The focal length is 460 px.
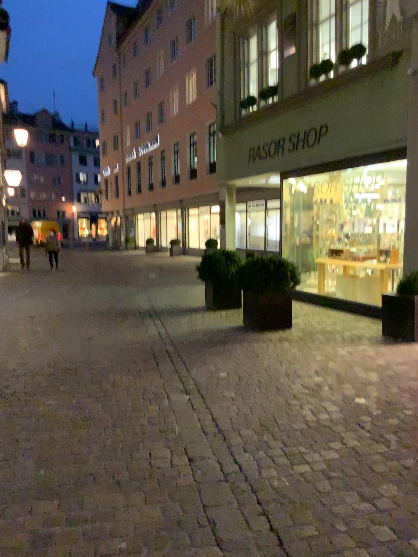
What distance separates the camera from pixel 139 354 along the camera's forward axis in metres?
4.77

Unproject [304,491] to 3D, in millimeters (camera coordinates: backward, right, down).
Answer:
(-2291, 480, 1090)

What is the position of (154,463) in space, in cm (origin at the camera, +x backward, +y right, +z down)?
(-255, -30, 106)

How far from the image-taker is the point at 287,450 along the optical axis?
2.71m

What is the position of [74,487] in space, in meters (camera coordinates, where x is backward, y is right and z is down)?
(-2.30, -0.67, 1.07)

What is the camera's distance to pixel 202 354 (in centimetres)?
478

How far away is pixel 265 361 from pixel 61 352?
2.11 m

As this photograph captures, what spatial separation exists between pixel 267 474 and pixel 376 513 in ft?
1.88

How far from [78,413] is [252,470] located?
53.1 inches

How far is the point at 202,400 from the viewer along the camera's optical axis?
3529mm

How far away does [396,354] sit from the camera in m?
4.66

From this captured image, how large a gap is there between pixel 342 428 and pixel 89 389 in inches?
77.1

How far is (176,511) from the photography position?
6.98 feet

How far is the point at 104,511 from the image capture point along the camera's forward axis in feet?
6.93

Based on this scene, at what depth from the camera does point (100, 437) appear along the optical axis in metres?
2.85

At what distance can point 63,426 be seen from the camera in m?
2.99

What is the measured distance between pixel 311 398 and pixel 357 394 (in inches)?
14.7
